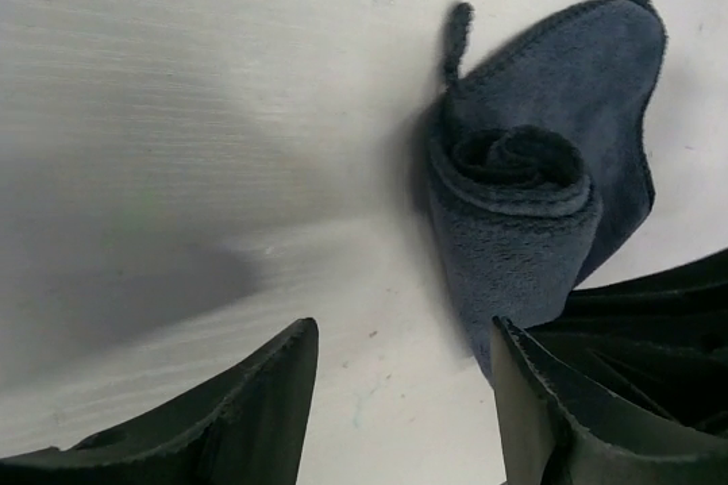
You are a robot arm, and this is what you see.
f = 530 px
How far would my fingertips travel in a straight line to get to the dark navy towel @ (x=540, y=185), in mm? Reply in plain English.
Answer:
Looks like 59 mm.
